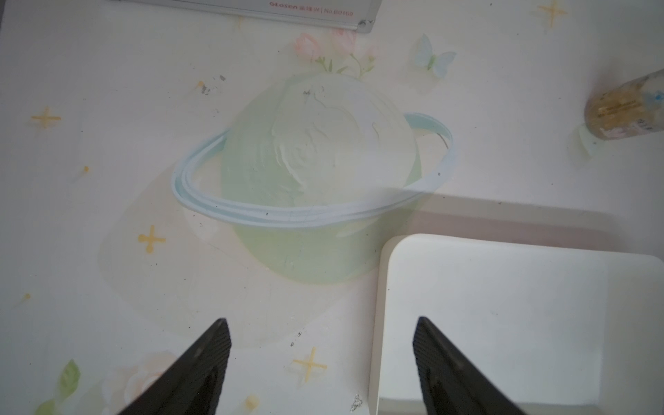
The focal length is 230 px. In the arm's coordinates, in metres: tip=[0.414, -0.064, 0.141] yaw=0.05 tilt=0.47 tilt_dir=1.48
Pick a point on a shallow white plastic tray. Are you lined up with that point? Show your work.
Shallow white plastic tray: at (552, 316)
Spot straight below the gripper: (315, 257)
Offset right in the picture ≈ 0.243 m
Offset up in the picture ≈ -0.063 m
Picture right, in the arm's axes = (cos(yaw), sin(yaw)) = (cos(0.05), sin(0.05)) = (0.999, 0.050)
Picture up, in the arm's axes = (-sin(yaw), cos(yaw)) = (-0.050, 0.999)
Move = offset right × picture right + offset up × picture up = 0.243 × (0.999, 0.050) + (-0.063) × (-0.050, 0.999) = (0.246, -0.051) m
Goal = tip + move = (0.414, -0.064) + (0.246, -0.051) = (0.660, -0.115) m
Distance to move = √(0.246² + (-0.051)²) = 0.251 m
Lined up (within 0.02 m)? 0.251 ≥ 0.02, so no
